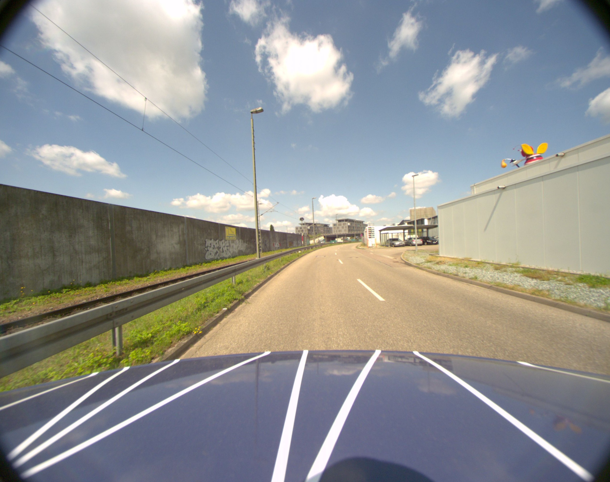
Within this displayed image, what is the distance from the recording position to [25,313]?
21.1 feet

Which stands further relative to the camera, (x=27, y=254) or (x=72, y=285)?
(x=72, y=285)

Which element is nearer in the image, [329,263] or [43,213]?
[43,213]

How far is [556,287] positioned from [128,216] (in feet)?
59.9

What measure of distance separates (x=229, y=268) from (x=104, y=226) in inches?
290

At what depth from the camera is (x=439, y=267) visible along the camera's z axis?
35.6 ft

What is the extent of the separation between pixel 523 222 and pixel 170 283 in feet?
48.6

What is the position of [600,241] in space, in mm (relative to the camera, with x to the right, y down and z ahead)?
(7956, -53, 5792)

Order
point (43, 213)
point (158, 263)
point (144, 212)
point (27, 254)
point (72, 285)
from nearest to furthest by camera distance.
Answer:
1. point (27, 254)
2. point (43, 213)
3. point (72, 285)
4. point (144, 212)
5. point (158, 263)

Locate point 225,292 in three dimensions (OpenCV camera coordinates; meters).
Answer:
(-2.39, 1.46, 6.34)

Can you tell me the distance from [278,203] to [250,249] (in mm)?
8151

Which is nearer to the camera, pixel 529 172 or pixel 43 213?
pixel 43 213

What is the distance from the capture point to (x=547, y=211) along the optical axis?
712cm

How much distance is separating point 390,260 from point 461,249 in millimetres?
5166

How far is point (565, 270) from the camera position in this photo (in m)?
6.66

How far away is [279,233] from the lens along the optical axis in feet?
152

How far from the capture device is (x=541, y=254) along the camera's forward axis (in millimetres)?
7380

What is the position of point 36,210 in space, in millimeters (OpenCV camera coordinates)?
(-10332, -1246, 8217)

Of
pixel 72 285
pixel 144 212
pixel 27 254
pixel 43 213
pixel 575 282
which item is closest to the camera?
pixel 575 282

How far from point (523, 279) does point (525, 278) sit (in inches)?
6.4

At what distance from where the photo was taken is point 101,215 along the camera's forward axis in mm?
10685

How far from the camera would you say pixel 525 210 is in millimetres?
7911

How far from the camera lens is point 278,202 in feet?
97.6
